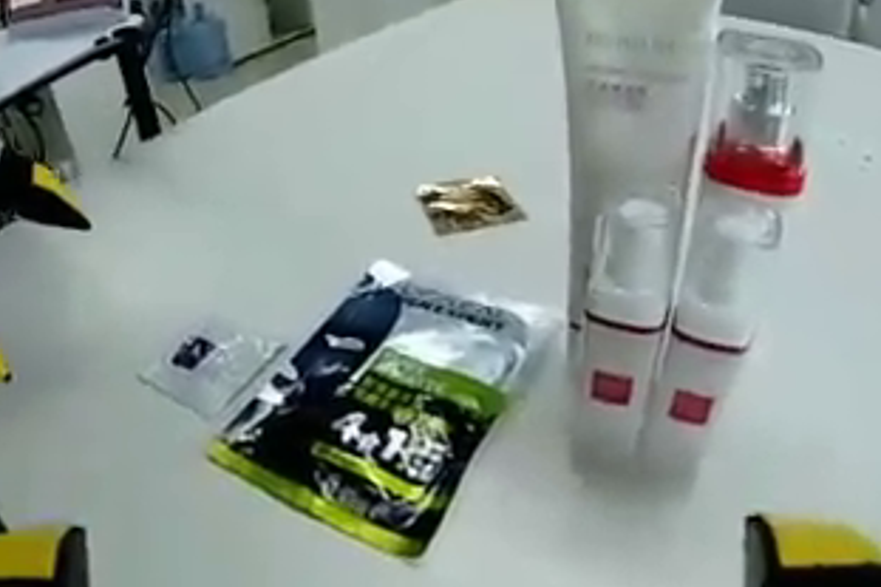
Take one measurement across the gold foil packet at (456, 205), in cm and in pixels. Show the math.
Physical size ≈ 6.4 cm
Edges: (426, 212), (512, 194)
Size in pixels = √((512 - 426)² + (212 - 194)²) = 88 px
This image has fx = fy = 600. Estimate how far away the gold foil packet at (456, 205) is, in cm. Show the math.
Depth = focal length × physical size / size in pixels = 600 × 6.4 / 88 = 43.6 cm
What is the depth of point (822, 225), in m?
0.357
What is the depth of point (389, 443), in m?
0.252
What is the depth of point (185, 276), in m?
0.384
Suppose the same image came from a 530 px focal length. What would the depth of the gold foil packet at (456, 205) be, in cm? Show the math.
Depth = focal length × physical size / size in pixels = 530 × 6.4 / 88 = 38.5 cm
